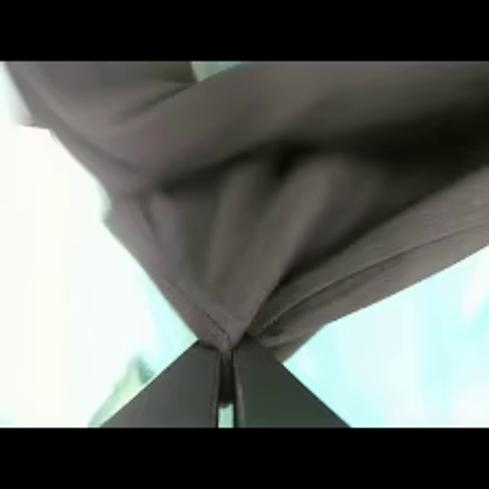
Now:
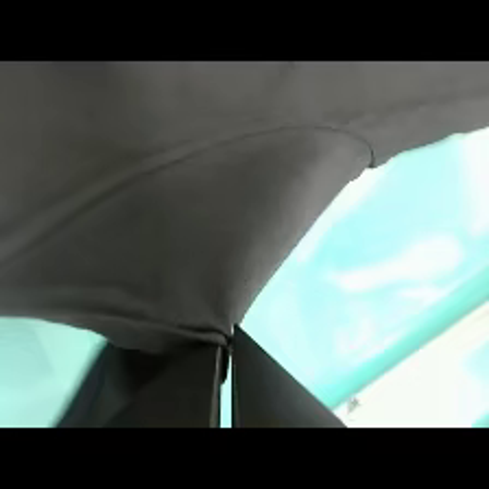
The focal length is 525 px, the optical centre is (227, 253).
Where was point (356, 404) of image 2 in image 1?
out of view
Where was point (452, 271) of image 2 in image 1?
out of view
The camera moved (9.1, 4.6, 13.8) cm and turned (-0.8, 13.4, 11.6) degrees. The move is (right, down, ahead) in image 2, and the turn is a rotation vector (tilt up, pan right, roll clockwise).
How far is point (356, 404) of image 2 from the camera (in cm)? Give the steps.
Match in image 1: out of view, so can't triangulate
Depth by eye ≈ 42.8 cm
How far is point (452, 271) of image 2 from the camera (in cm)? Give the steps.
Match in image 1: out of view, so can't triangulate
Depth by eye ≈ 44.8 cm
